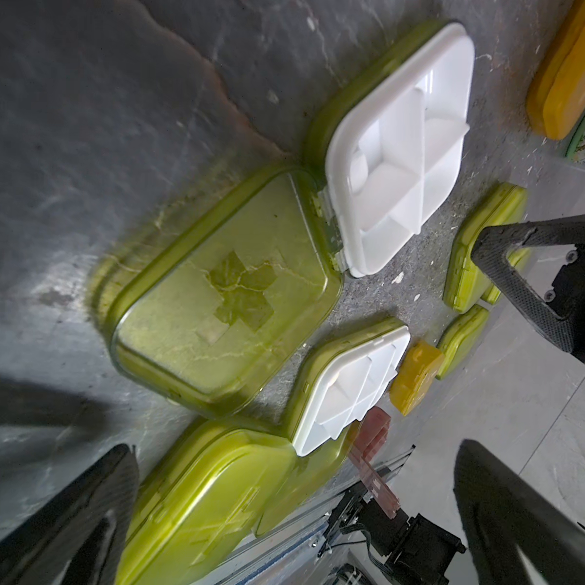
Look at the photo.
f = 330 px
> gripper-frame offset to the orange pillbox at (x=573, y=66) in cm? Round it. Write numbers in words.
sixteen centimetres right, then eleven centimetres up, then sixteen centimetres forward
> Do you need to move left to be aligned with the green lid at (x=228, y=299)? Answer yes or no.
yes
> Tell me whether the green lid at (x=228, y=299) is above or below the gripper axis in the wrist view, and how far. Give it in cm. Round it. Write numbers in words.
four centimetres up
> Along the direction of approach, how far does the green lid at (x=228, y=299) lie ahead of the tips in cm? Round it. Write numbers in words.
three centimetres
